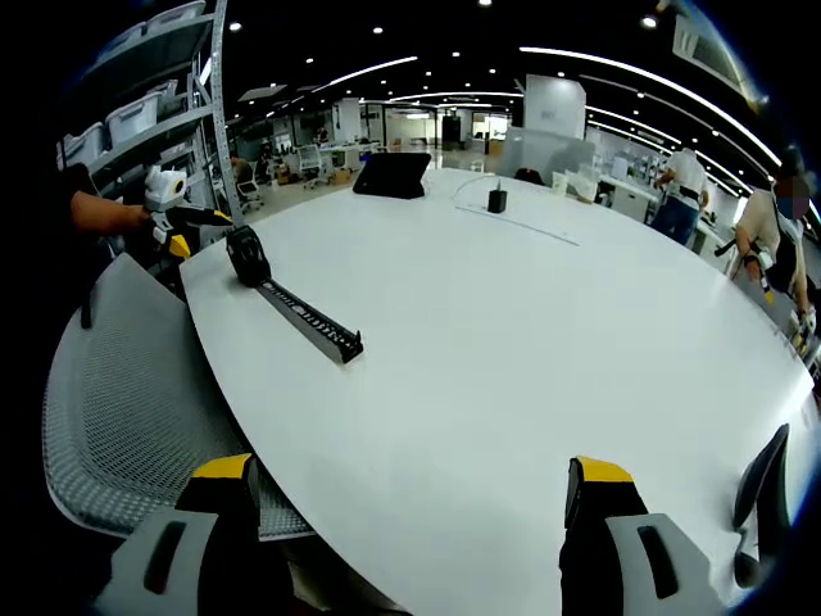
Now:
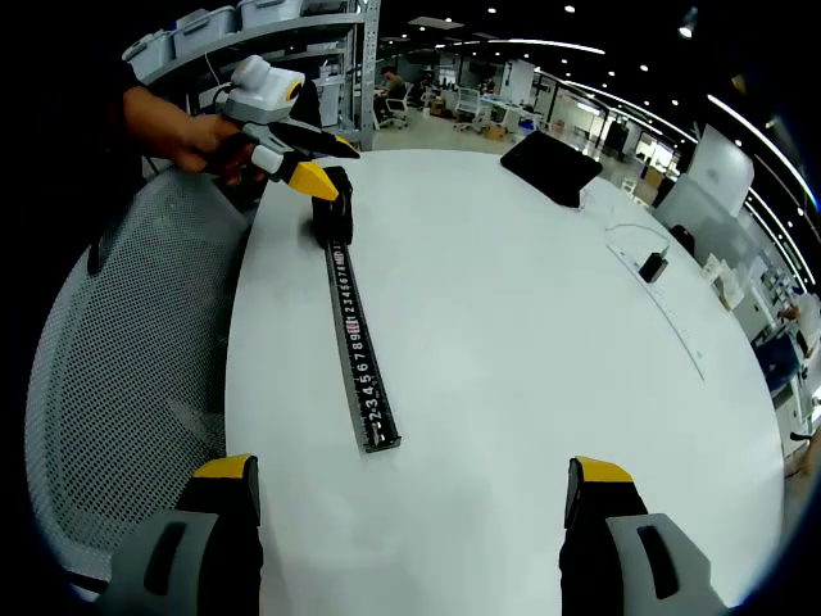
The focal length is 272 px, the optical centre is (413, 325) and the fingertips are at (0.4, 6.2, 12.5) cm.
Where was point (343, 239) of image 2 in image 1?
[265, 275]
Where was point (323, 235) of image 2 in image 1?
[249, 280]
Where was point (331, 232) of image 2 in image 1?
[254, 275]
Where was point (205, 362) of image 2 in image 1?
[197, 381]
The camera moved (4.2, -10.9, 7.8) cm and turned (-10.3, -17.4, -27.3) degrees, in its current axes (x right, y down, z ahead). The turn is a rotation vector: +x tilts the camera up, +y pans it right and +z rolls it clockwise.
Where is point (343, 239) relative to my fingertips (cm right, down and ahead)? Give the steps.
Match in image 1: (265, 275)
Lens distortion: too large to triangulate
Estimated depth ≈ 29.4 cm
Right of the camera ≈ -8.1 cm
Down from the camera ≈ -9.9 cm
Offset = (right, down, depth) - fingertips = (-8.1, -9.9, 29.4) - (0.4, 6.2, 12.5) = (-8.5, -16.1, 16.9) cm
Is that point where the fingertips would close? no
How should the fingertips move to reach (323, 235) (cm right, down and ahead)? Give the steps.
Match in image 1: (249, 280)
Lens distortion: too large to triangulate
Estimated depth ≈ 29.6 cm
Right of the camera ≈ -10.6 cm
Down from the camera ≈ -10.6 cm
Offset = (right, down, depth) - fingertips = (-10.6, -10.6, 29.6) - (0.4, 6.2, 12.5) = (-11.0, -16.8, 17.1) cm
Is that point where the fingertips would close? no
